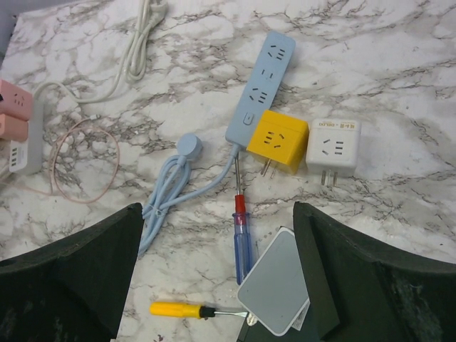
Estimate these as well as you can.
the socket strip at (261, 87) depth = 0.401 m
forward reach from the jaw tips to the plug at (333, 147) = 0.146 m
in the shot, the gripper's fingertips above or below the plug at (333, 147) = below
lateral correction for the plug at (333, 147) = right
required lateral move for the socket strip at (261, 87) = right
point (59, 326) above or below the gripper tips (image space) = below
